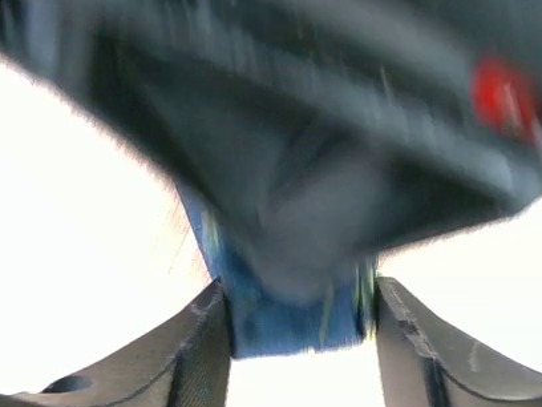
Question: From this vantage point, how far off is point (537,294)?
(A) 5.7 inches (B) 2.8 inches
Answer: A

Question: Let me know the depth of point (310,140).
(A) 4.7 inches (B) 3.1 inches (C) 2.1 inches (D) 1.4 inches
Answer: B

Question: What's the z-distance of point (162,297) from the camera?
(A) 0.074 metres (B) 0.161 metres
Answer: B

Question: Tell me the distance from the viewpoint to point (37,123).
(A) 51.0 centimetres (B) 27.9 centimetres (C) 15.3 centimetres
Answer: C

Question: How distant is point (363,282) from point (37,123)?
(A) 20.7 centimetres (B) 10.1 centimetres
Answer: B

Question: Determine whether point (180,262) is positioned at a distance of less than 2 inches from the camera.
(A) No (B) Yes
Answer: A

